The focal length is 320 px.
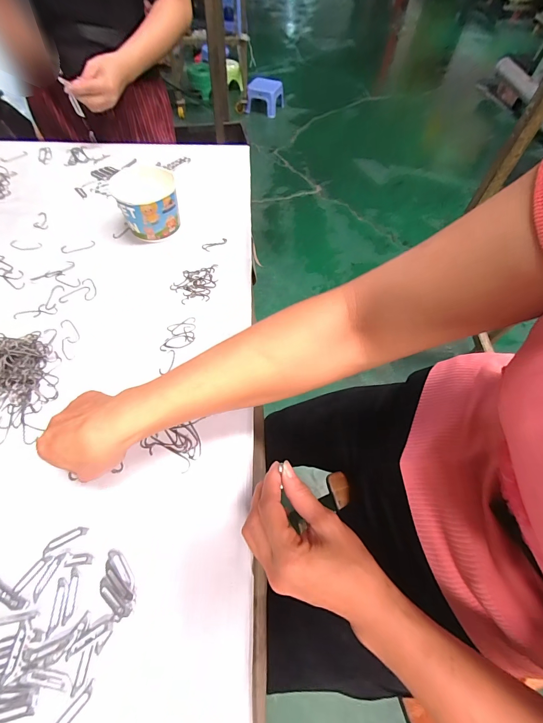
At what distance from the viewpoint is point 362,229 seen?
1.744 metres

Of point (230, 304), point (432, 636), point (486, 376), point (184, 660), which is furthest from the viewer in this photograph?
point (230, 304)

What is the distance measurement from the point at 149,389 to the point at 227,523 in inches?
5.96

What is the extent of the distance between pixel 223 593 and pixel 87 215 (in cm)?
57.6

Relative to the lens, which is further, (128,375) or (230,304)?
(230,304)

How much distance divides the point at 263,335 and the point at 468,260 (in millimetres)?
147

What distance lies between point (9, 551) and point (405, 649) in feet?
1.108

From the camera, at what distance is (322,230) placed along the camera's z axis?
1.703 m

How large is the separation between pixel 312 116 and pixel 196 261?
253.2 centimetres

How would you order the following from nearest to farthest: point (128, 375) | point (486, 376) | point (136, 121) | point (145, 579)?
point (145, 579) < point (486, 376) < point (128, 375) < point (136, 121)

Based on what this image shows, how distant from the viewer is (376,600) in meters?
0.229

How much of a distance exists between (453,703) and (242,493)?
20.6 centimetres

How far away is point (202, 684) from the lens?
249mm

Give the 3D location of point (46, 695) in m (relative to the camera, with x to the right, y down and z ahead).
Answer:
(-0.171, 0.253, 0.244)

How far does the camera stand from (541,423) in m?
0.184

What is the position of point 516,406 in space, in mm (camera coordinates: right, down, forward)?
(151, 28, 199)

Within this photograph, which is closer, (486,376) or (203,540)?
(203,540)

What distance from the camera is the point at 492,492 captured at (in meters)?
0.265

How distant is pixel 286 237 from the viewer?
1.680 metres

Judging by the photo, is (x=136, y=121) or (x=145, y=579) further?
(x=136, y=121)

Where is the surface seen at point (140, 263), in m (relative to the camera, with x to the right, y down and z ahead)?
(-0.200, -0.150, 0.491)

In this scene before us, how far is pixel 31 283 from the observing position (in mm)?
456

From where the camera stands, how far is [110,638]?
0.262 meters
